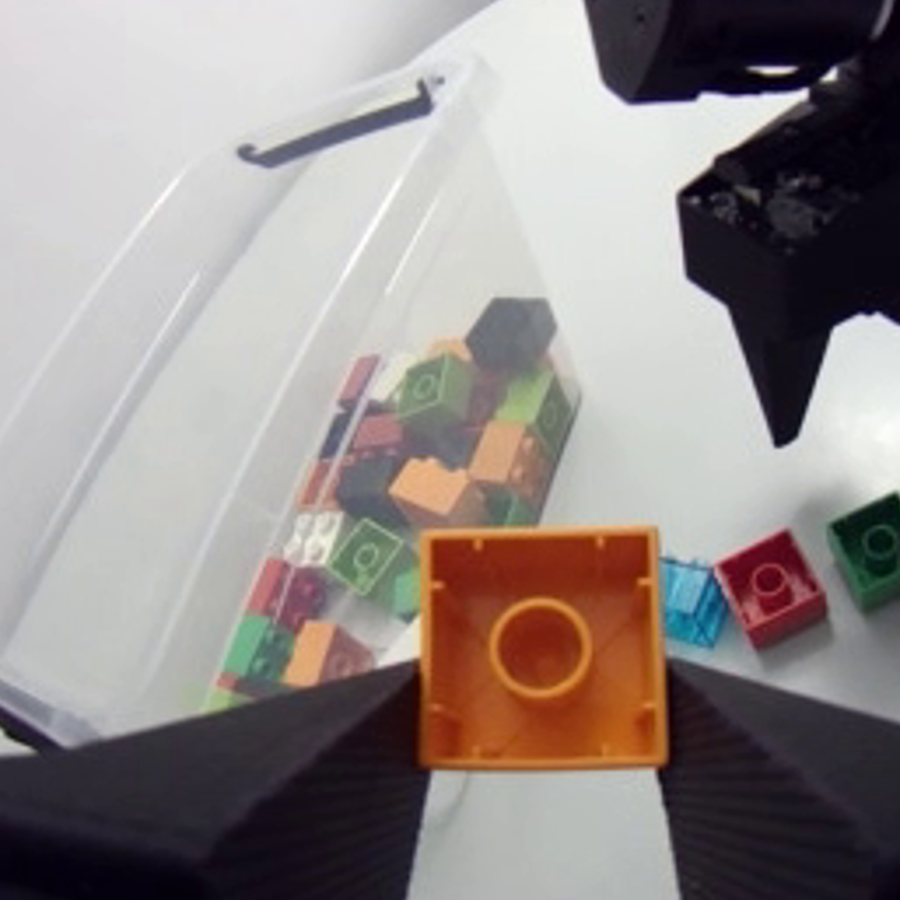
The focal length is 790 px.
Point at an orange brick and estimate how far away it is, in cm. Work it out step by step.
Location: (544, 639)
Edge pixels: (542, 530), (542, 768)
Span in the image = 768 − 530 = 238 px
Real span ≈ 3.2 cm
Distance from the camera = focal length × real span ÷ span in the image = 790 × 3.2 ÷ 238 = 10.6 cm
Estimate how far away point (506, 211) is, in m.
0.322
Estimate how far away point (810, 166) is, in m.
0.178
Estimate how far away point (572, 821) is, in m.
0.278
